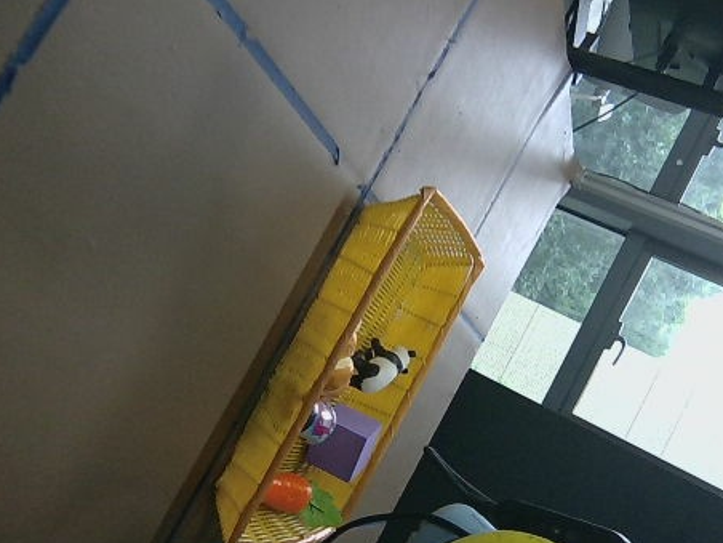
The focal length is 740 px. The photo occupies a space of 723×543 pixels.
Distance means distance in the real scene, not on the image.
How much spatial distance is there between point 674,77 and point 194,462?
1020 mm

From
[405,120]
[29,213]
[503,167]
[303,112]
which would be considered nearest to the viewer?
[29,213]

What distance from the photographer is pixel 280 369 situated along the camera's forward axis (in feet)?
2.365

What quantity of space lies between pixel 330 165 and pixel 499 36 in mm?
333

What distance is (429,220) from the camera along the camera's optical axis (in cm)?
79.2

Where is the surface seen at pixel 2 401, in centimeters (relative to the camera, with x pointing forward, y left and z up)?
(43.9, 20.8, -7.5)

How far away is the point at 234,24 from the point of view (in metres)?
0.477

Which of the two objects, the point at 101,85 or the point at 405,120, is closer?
the point at 101,85

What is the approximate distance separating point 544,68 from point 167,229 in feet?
2.384

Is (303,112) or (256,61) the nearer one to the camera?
(256,61)

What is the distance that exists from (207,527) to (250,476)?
4.19 inches

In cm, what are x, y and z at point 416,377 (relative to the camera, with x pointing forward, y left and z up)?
(93.1, -7.0, -13.3)

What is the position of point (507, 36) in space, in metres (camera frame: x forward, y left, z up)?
(0.884, -0.173, 0.277)

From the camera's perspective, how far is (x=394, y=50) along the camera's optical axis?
2.185ft

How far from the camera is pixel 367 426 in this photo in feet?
2.837

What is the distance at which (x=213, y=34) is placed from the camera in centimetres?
46.5

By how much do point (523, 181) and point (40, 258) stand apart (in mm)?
931

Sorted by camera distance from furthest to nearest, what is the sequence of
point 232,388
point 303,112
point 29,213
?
point 232,388
point 303,112
point 29,213

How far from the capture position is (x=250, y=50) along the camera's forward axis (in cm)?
50.1

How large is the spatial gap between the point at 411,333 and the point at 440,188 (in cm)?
18.5

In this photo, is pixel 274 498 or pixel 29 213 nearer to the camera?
pixel 29 213

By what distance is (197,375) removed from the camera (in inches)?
24.06

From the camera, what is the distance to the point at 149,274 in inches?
19.95
